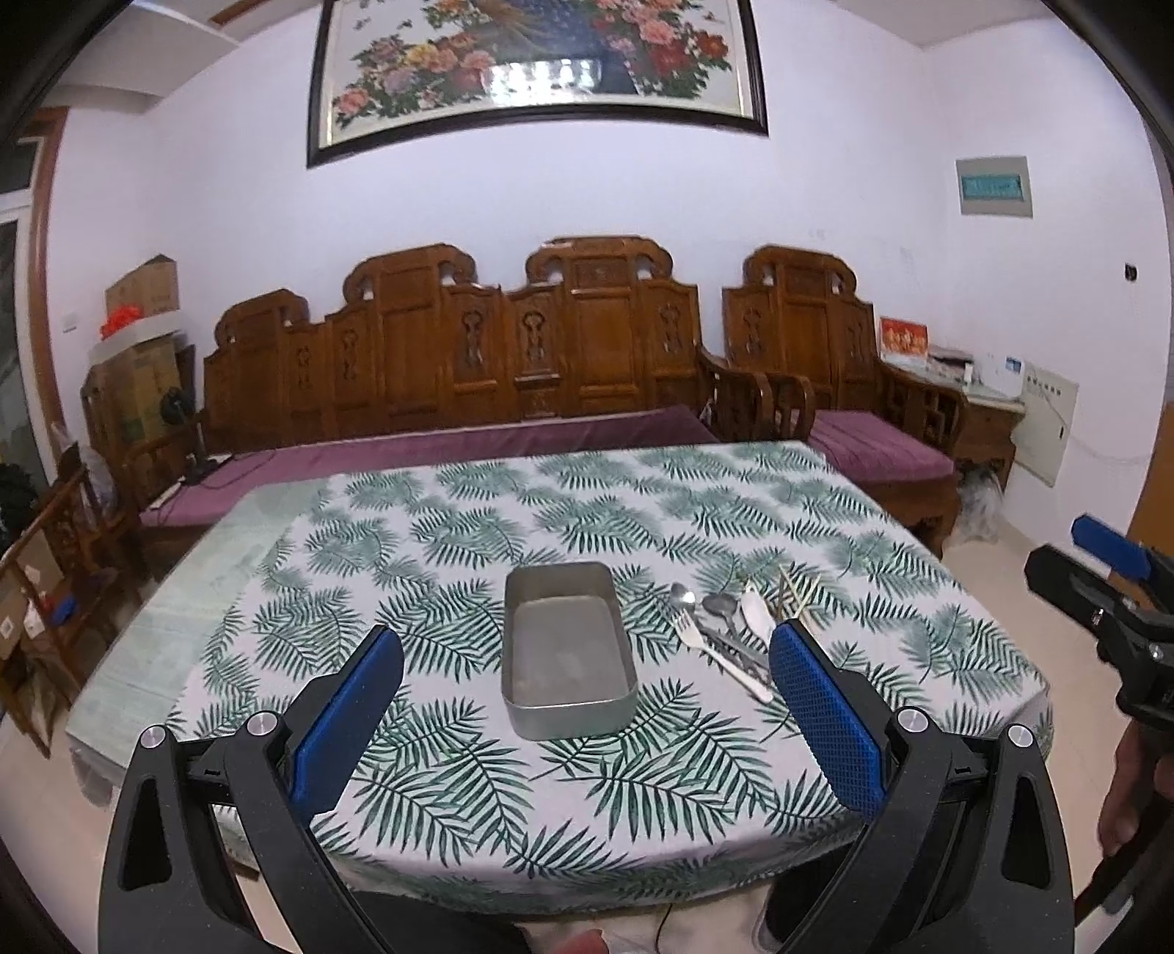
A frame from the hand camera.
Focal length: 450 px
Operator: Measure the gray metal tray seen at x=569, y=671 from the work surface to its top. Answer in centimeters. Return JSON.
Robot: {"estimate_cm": 5.3}
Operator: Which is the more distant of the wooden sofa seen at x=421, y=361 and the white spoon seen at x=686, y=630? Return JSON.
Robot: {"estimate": "wooden sofa"}
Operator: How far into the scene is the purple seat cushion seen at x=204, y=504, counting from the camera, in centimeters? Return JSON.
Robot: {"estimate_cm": 106.5}
